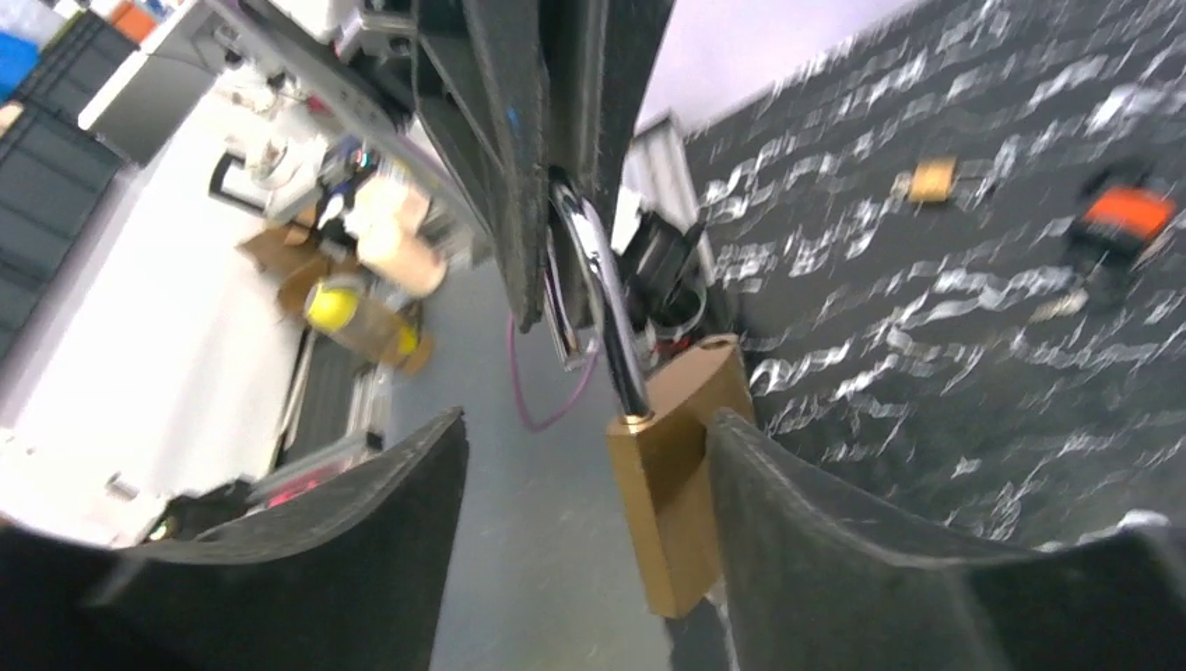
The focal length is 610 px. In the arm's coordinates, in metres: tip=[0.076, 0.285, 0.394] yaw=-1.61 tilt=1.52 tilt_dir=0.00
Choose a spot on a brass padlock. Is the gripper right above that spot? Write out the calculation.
Brass padlock: at (698, 385)
Spot straight below the gripper: (875, 645)
Error right in the image ~ 0.030 m (measured parallel to the ground, though from here the point appears left of the landing spot)
Error up in the image ~ 0.007 m
Image right, in the arm's axes = (cos(yaw), sin(yaw)) = (cos(-1.61), sin(-1.61)) = (-0.039, -0.999)
Image up, in the arm's axes = (-sin(yaw), cos(yaw)) = (0.999, -0.039)
Move = error right * image right + error up * image up = 0.030 * (-0.039, -0.999) + 0.007 * (0.999, -0.039) = (0.006, -0.030) m
Goal = tip + move = (0.076, 0.285) + (0.006, -0.030) = (0.082, 0.255) m
Distance to move = sqrt(0.006**2 + (-0.030)**2) = 0.031 m
Lined up (within 0.02 m)? 0.031 >= 0.02, so no
